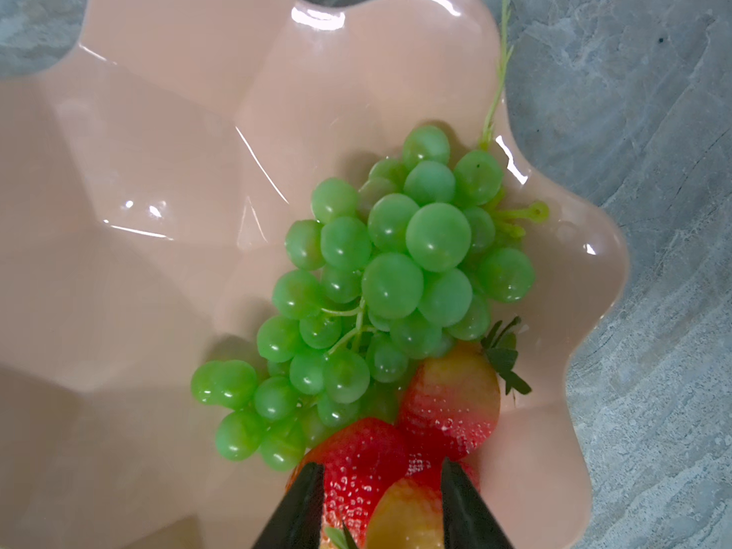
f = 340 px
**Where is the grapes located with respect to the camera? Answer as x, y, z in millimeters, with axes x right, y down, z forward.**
0, -1, 97

